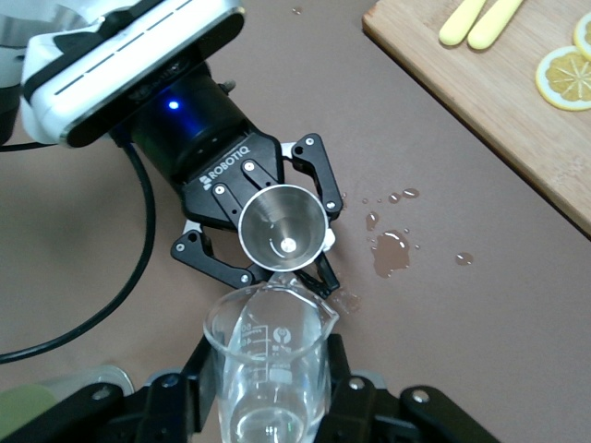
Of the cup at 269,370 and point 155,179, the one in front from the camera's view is the cup at 269,370.
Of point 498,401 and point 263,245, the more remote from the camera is point 498,401.
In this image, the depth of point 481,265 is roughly 30.5 cm.
